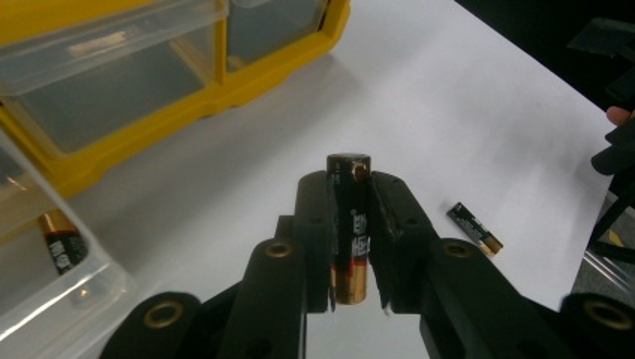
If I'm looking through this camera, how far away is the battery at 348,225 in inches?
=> 3.5
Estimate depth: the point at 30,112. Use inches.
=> 6.1
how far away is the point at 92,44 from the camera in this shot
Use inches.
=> 5.7
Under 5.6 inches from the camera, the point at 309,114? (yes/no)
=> no
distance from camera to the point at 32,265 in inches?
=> 7.2
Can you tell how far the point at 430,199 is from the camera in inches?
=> 11.1
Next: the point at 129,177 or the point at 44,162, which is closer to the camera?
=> point at 44,162
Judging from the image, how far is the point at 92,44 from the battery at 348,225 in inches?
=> 5.6
